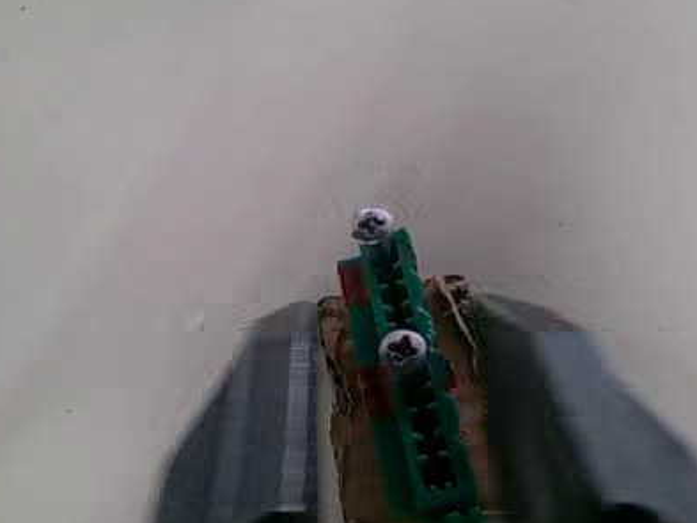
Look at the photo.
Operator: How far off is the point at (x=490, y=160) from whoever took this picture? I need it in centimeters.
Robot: The point at (x=490, y=160) sits 12.6 cm from the camera.
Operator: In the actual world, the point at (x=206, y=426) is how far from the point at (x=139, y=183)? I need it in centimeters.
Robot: Measured point to point, the point at (x=206, y=426) and the point at (x=139, y=183) are 7.3 cm apart.
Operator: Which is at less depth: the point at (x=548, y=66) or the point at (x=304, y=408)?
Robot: Between the point at (x=548, y=66) and the point at (x=304, y=408), the one closer to the camera is the point at (x=304, y=408).
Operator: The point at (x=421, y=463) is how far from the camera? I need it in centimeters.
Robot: Seen from the camera, the point at (x=421, y=463) lies at a depth of 8.4 cm.
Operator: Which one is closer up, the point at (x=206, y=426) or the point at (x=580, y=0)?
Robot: Of the point at (x=206, y=426) and the point at (x=580, y=0), nearest the camera position is the point at (x=206, y=426).
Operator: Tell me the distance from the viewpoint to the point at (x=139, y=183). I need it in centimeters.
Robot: Relative to the camera, the point at (x=139, y=183) sits at a depth of 13.4 cm.
